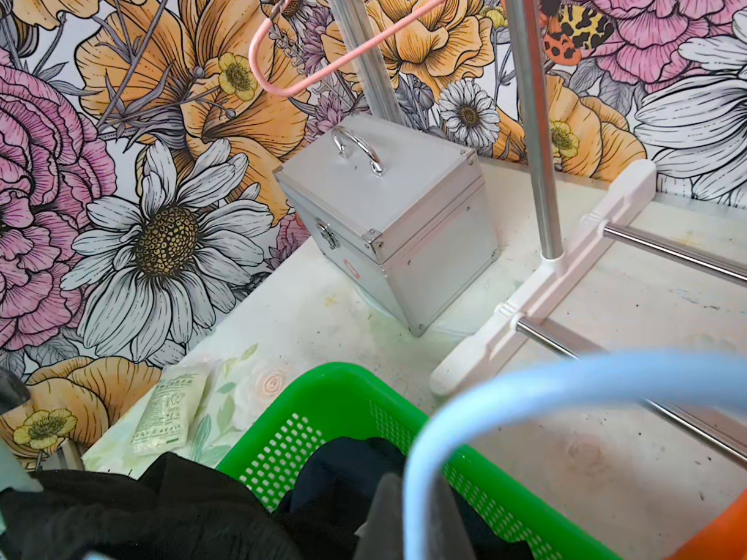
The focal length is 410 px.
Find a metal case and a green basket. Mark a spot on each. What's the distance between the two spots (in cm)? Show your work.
Metal case: pixel (385, 190), depth ≈ 45.5 cm
Green basket: pixel (336, 401), depth ≈ 41.3 cm
Gap in the image plane ≈ 20.9 cm
Depth gap = 45.5 − 41.3 = 4.2 cm
Distance = √(gap in the image plane² + depth gap²) = √(20.9² + 4.2²) = 21.3 cm
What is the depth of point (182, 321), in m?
0.662
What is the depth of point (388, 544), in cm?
7.1
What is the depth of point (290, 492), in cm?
38.5
